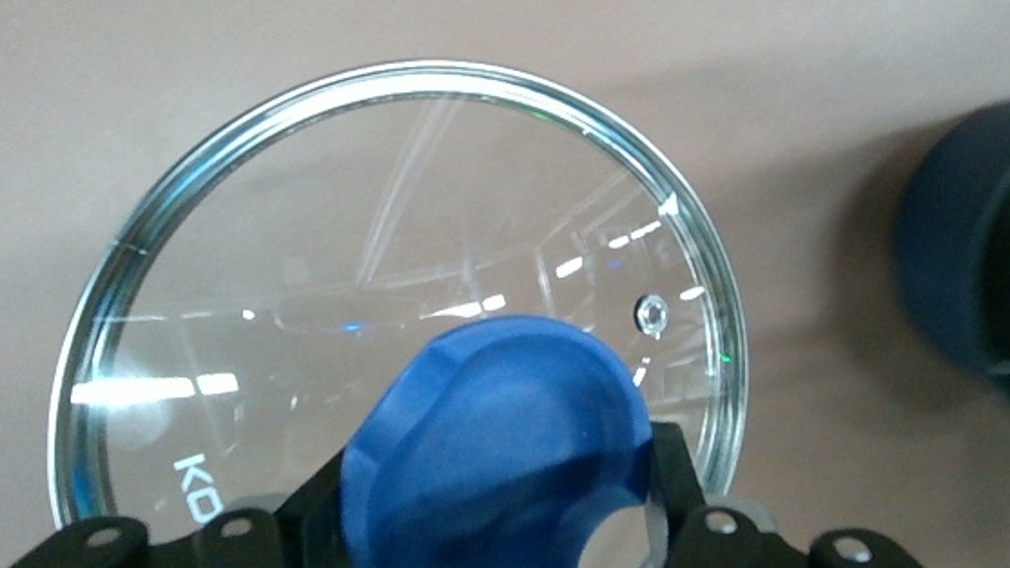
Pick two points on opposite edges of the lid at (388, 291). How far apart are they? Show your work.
Physical size ≈ 17.5 cm
Opposite edges: (72, 319), (728, 263)
Apparent size = sqrt((728 - 72)^2 + (319 - 263)^2) = 658 px
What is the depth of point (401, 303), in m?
0.35
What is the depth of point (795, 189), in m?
0.38
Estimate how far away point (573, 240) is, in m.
0.34
